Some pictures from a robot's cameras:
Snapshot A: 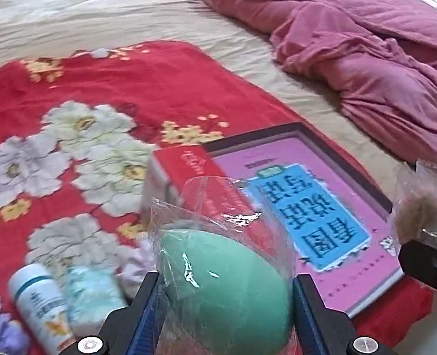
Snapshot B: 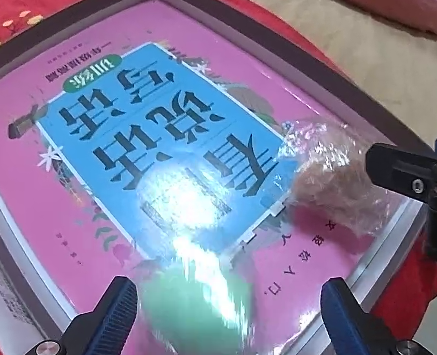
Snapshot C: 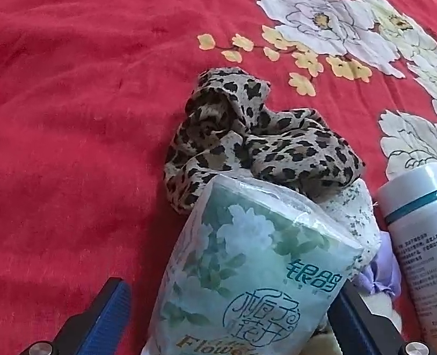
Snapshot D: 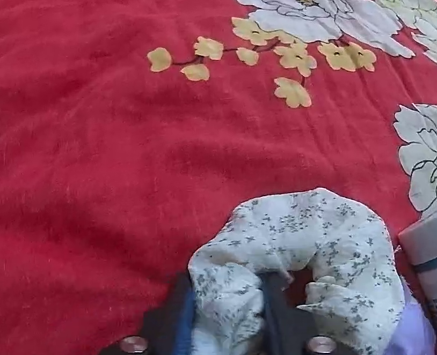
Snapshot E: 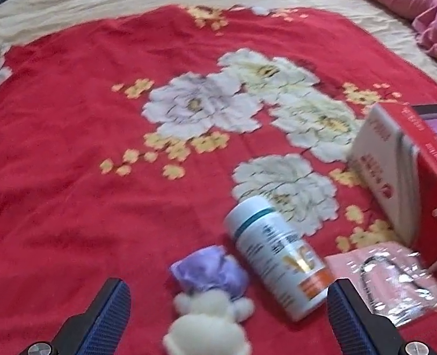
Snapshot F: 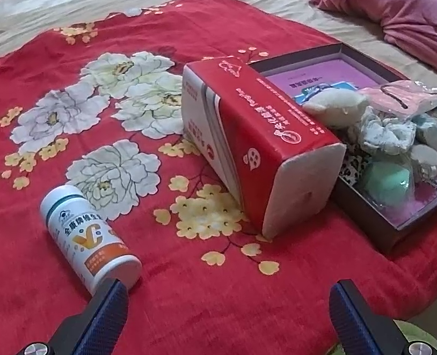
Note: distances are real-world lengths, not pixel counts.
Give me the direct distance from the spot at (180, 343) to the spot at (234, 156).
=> About 15.8 cm
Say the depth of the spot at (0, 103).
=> About 48.6 cm
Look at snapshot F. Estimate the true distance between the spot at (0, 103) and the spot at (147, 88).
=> About 28.0 cm
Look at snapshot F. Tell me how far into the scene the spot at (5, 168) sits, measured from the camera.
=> About 36.8 cm
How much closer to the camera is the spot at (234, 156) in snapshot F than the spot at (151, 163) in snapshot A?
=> 6.9 cm
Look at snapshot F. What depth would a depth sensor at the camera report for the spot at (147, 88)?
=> About 47.0 cm
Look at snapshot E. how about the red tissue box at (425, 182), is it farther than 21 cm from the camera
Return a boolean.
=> True
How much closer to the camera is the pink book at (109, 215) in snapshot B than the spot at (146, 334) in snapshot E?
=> 5.6 cm
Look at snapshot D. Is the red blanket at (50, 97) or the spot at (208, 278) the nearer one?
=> The spot at (208, 278)
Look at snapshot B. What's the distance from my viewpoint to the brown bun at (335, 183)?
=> About 16.1 cm
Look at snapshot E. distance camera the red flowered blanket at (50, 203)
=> About 31.2 cm
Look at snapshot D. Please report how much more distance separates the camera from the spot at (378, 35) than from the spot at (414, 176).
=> About 6.7 cm
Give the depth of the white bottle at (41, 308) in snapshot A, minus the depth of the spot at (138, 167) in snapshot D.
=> 11.1 cm
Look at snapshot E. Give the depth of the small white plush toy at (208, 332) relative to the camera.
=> About 21.1 cm
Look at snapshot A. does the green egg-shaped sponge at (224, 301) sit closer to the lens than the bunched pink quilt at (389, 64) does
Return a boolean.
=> True
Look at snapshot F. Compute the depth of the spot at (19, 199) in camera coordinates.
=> About 32.7 cm
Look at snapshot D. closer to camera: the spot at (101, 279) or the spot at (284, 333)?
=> The spot at (284, 333)
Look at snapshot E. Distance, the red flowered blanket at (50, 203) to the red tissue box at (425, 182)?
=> About 37.4 cm
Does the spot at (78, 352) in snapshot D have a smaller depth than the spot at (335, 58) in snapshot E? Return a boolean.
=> True
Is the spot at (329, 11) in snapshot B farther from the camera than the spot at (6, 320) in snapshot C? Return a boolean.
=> True
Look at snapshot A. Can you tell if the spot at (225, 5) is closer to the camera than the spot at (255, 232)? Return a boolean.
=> False
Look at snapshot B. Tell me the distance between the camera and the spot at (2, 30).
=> About 27.2 cm
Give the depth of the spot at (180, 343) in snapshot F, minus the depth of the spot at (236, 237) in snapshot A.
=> 10.5 cm
